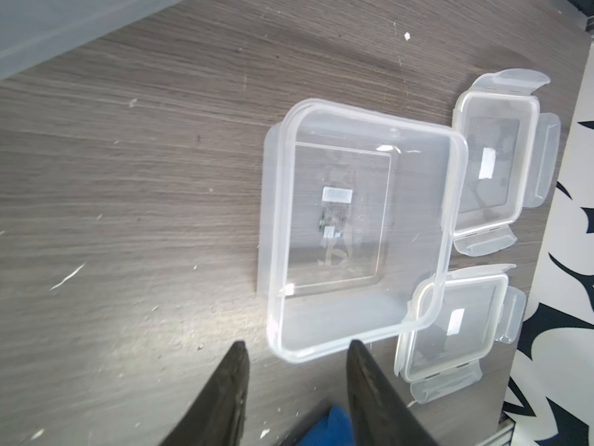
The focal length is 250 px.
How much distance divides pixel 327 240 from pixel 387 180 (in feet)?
0.306

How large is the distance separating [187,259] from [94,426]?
145mm

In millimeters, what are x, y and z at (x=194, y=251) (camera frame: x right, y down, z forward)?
(-85, 22, 206)

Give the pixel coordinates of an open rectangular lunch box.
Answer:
(353, 232)

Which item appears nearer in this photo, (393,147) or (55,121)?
(55,121)

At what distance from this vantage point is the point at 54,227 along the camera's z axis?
0.164 m

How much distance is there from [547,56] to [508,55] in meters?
0.104

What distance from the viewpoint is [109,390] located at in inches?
7.86

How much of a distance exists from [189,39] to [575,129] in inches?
25.56

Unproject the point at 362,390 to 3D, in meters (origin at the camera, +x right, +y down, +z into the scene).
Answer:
(0.020, 0.047, 0.076)

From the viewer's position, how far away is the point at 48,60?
145mm

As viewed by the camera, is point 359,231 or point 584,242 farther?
point 584,242

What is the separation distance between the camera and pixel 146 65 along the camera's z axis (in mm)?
167

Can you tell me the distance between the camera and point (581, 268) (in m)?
0.462

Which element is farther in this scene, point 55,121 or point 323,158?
point 323,158

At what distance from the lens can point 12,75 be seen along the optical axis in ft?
0.460

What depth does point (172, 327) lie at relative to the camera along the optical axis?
211 millimetres

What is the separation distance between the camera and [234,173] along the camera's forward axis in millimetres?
207
